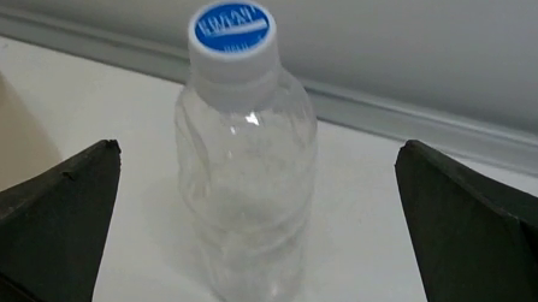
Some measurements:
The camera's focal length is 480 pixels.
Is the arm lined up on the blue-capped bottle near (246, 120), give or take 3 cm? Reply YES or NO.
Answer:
YES
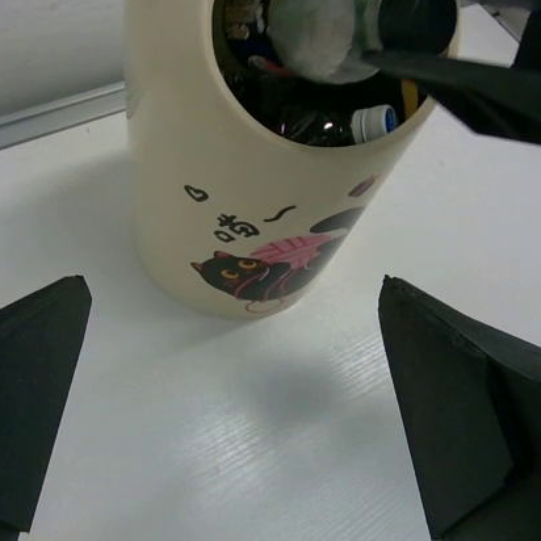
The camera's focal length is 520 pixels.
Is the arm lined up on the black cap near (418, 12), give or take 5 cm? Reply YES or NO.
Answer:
NO
